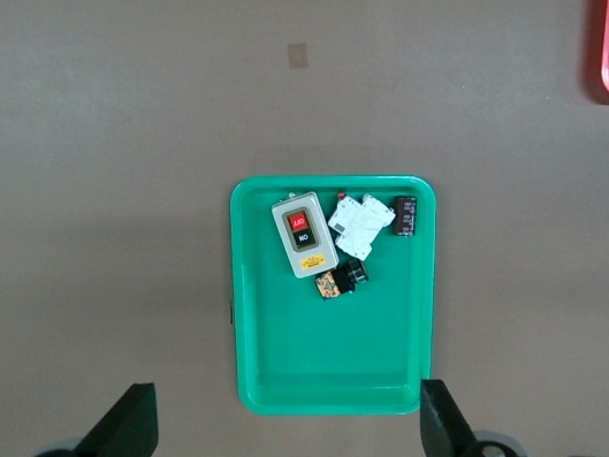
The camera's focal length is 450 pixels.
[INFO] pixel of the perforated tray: Not in view.
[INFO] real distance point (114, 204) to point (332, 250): 0.299 m.
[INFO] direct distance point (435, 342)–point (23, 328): 0.585 m.
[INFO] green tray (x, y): (333, 378)
